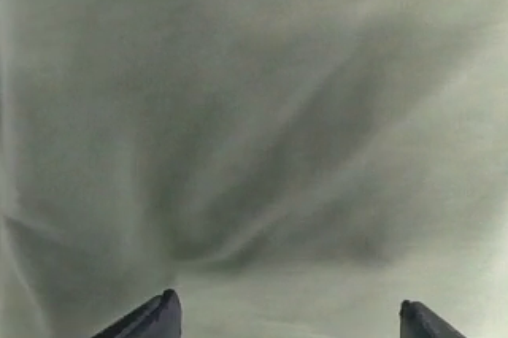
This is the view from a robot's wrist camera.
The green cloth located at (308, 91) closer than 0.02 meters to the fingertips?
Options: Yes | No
No
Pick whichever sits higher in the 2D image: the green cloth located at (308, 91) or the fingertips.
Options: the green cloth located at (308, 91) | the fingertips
the green cloth located at (308, 91)
